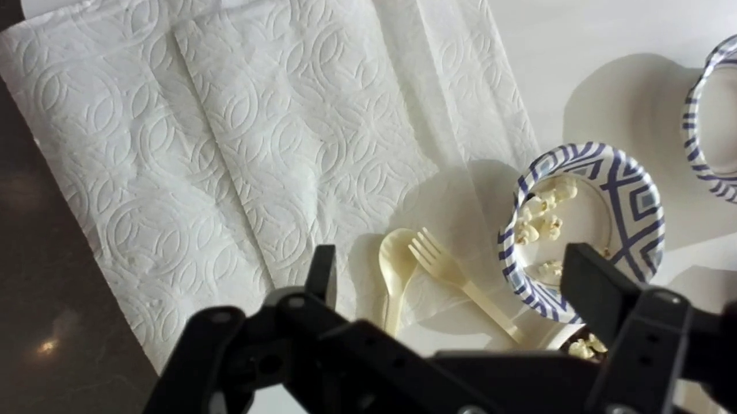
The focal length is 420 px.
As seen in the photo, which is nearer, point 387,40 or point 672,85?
point 387,40

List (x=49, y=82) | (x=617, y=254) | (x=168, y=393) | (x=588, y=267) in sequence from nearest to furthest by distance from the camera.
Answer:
1. (x=168, y=393)
2. (x=588, y=267)
3. (x=49, y=82)
4. (x=617, y=254)

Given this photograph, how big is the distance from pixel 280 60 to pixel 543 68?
22.1cm

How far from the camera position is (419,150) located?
346 mm

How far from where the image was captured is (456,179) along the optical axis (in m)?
0.354

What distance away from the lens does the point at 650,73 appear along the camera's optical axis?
0.380 metres

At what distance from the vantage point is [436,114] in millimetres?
347

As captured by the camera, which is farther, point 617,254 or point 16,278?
point 16,278

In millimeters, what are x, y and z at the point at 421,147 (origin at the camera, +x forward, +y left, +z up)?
(346, -41, 52)

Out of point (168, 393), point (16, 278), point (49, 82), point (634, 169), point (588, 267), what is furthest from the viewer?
point (16, 278)

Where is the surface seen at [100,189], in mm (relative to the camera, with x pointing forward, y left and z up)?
(309, 198, 15)

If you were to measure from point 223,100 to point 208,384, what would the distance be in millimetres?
269

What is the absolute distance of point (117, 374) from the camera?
40.06 inches

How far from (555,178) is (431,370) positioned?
1.041ft

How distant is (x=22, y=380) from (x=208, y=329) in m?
1.226

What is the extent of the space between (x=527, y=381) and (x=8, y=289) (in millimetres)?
1236

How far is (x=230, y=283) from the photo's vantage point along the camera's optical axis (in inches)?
12.88

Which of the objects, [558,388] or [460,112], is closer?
[558,388]

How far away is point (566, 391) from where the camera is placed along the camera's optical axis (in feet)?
0.278

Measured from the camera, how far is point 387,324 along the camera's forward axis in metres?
0.351

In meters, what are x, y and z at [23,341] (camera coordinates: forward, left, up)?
(0.978, 0.806, -0.303)

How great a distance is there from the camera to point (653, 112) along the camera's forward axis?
0.382m

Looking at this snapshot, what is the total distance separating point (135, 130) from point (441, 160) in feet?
0.770
